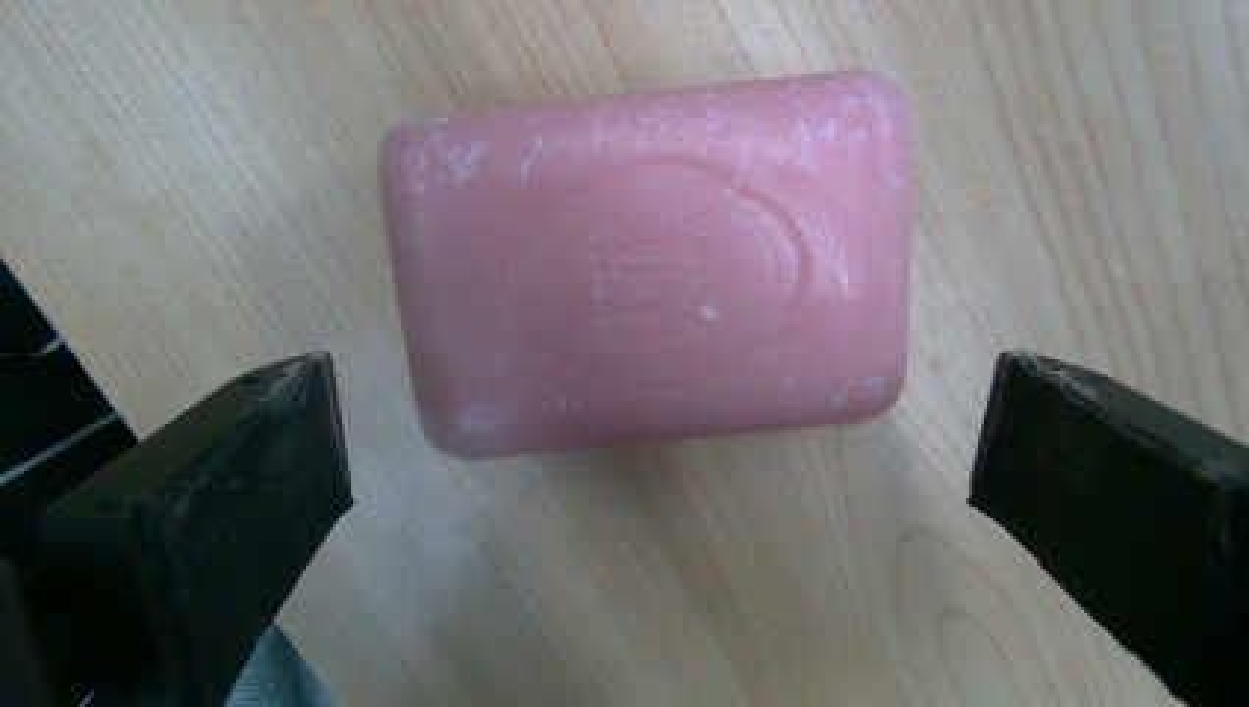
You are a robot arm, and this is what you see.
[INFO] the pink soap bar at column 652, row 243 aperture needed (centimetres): 5
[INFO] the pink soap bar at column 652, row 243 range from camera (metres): 0.09
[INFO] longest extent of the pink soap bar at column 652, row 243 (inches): 3
